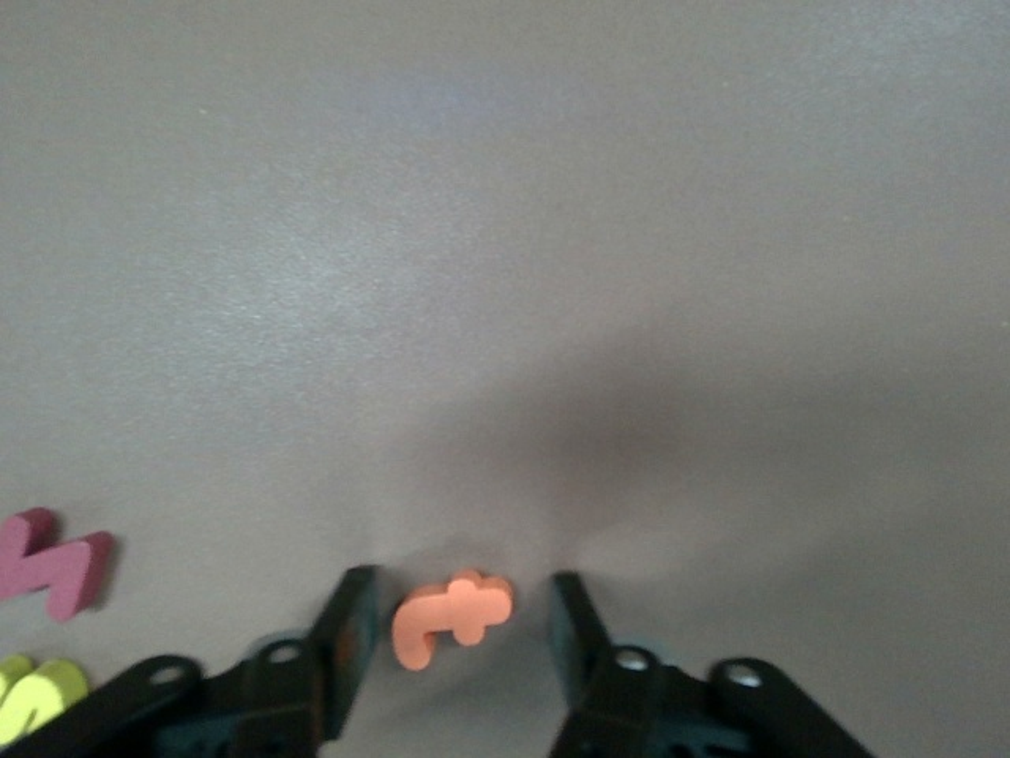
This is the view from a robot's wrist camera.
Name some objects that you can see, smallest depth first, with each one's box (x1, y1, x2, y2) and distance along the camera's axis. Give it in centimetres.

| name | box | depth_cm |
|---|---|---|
| orange foam letter | [393, 570, 513, 671] | 14.6 |
| pink foam letter | [0, 508, 114, 622] | 15.0 |
| yellow foam letter | [0, 660, 88, 745] | 15.2 |

